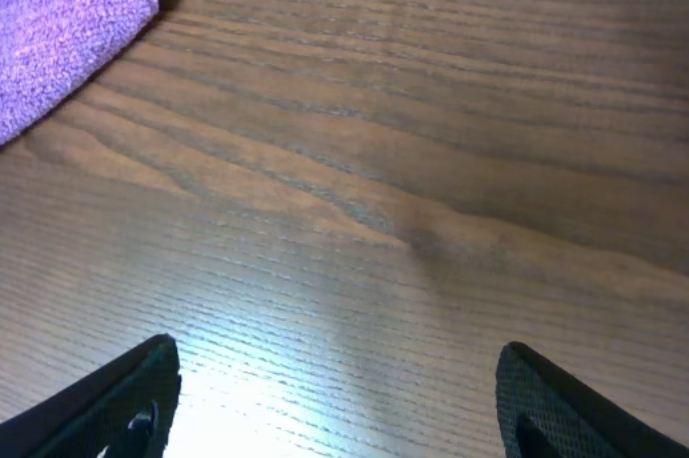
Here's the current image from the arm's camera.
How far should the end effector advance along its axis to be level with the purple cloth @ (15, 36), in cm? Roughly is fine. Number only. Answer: 16
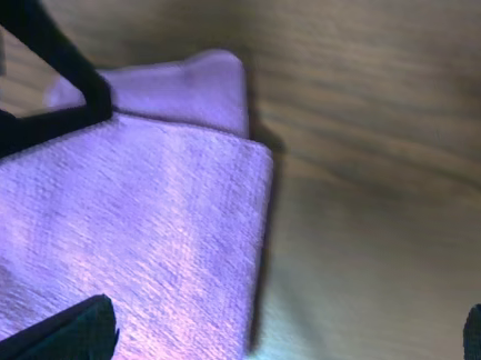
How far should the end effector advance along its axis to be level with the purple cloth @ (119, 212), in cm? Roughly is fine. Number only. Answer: 10
